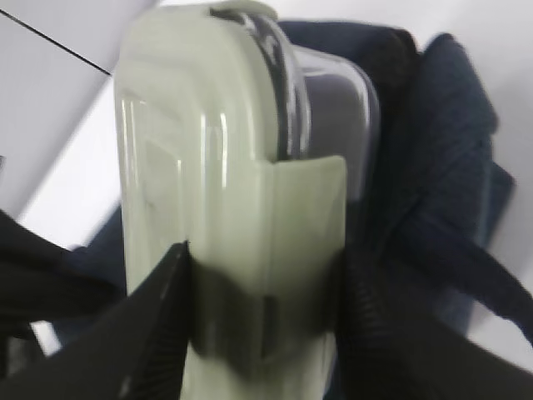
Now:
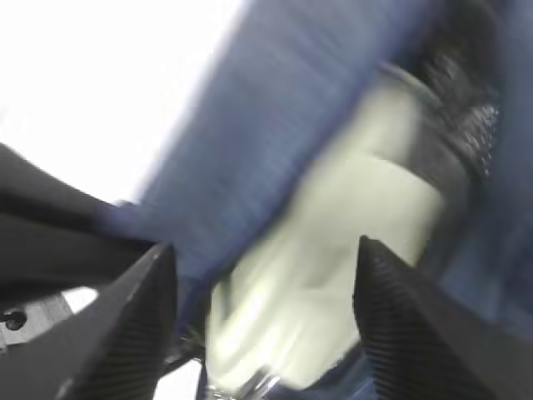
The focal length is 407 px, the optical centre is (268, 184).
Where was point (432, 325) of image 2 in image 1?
on the gripper
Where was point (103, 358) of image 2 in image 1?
on the gripper
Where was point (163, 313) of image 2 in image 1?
on the gripper
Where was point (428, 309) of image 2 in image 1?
on the gripper
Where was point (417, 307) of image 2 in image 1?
on the gripper
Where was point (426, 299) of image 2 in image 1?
on the gripper
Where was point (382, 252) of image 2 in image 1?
on the gripper
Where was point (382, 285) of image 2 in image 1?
on the gripper
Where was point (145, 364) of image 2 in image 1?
on the gripper
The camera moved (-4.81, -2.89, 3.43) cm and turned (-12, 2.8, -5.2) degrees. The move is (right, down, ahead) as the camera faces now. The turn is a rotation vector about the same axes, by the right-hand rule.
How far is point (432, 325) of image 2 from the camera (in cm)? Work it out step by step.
Match in image 1: it moves with the camera, so can't triangulate
Depth ≈ 7.7 cm
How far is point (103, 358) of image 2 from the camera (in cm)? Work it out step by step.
Match in image 1: it moves with the camera, so can't triangulate
Depth ≈ 6.9 cm
